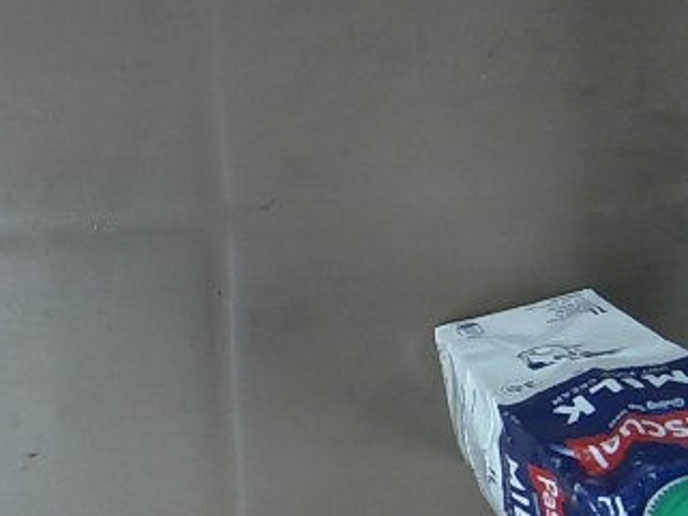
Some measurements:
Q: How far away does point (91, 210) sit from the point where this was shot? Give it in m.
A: 0.441 meters
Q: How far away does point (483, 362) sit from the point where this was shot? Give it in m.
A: 0.412 meters
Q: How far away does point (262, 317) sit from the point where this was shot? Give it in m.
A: 0.460 meters
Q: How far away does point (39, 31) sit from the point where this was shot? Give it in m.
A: 0.426 meters
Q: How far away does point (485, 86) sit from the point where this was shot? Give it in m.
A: 0.455 meters
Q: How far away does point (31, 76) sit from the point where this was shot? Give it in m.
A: 0.428 meters
